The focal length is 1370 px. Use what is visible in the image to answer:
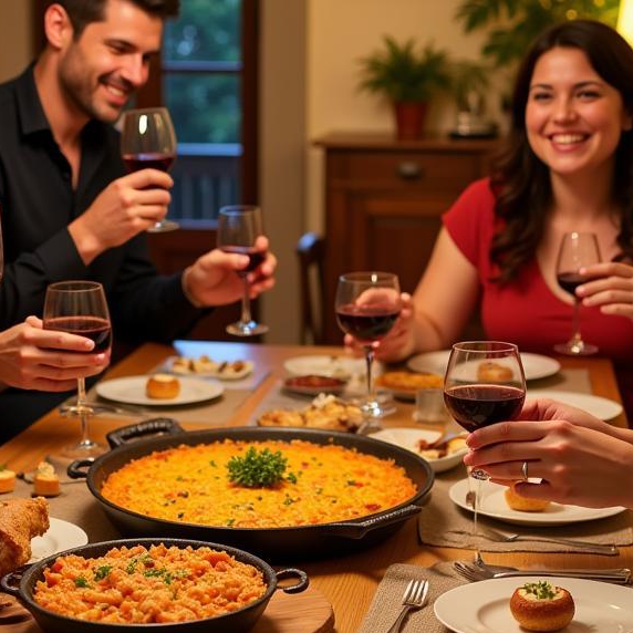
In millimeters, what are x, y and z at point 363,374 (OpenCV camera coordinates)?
(95, 118, 2793)

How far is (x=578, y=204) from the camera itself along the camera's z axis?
3.28m

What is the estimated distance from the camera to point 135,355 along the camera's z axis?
9.92ft

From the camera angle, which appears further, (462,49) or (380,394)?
(462,49)

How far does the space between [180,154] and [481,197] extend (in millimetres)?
3183

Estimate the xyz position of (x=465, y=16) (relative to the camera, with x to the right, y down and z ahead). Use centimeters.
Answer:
(62, -125, 576)

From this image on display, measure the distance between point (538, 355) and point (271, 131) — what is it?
322 cm

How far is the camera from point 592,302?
8.91 feet

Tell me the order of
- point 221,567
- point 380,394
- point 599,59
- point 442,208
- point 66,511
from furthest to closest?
point 442,208, point 599,59, point 380,394, point 66,511, point 221,567

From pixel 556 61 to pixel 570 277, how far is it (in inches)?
27.4

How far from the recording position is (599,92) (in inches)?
125

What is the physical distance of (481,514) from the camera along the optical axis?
6.39 ft

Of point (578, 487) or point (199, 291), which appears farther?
point (199, 291)

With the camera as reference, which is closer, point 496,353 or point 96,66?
point 496,353

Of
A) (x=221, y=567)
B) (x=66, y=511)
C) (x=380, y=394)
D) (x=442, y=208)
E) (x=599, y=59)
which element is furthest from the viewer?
(x=442, y=208)

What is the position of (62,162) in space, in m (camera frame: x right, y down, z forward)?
(-0.65, -0.39, 3.50)

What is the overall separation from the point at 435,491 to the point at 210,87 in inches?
173

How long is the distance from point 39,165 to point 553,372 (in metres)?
1.43

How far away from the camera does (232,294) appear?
118 inches

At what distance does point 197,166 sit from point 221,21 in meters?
0.66

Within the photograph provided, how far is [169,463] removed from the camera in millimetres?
2073

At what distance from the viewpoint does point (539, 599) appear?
5.02 ft

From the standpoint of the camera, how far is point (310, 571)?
177 centimetres
